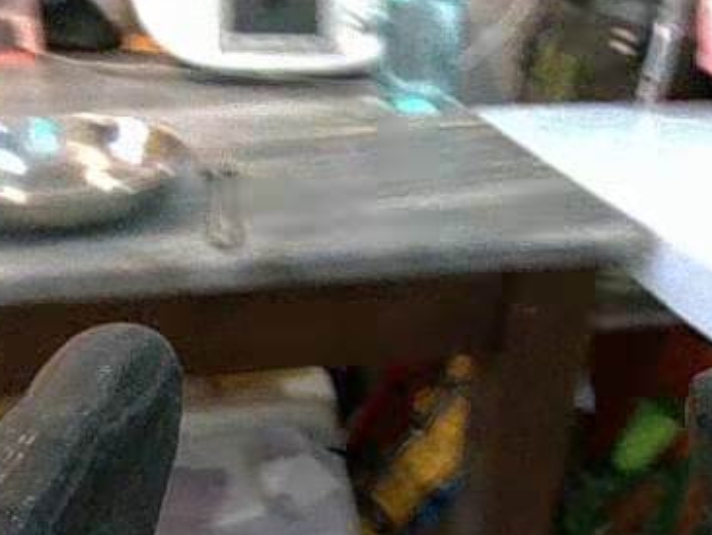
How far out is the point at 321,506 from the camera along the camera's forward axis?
0.86 meters

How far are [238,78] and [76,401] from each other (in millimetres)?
709

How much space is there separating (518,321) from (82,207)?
10.58 inches

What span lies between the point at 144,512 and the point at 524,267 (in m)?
0.41

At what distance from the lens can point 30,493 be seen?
0.07m

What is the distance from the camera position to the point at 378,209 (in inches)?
19.04

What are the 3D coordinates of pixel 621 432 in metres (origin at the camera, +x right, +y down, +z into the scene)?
(0.355, 0.221, 1.028)

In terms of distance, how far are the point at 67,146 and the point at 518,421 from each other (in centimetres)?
34.5

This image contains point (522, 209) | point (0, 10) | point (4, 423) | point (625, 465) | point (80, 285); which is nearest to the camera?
point (4, 423)

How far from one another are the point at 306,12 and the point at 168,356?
0.79 metres

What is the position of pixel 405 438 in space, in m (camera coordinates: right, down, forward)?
(0.063, 0.220, 0.993)

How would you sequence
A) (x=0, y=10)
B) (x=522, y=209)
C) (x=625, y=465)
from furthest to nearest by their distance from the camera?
(x=625, y=465) > (x=0, y=10) > (x=522, y=209)

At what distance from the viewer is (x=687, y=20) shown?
2.758 feet

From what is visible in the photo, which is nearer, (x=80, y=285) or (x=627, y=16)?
(x=80, y=285)

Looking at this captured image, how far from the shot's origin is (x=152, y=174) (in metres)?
0.46

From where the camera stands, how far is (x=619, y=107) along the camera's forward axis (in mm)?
823

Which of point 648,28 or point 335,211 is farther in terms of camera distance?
point 648,28

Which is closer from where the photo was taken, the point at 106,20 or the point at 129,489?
the point at 129,489

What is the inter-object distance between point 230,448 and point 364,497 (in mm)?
202

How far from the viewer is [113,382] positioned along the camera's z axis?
0.08 m

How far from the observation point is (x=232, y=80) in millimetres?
752

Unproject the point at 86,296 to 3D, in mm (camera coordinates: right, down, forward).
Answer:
(-140, 16, 416)

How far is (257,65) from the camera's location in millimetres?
791
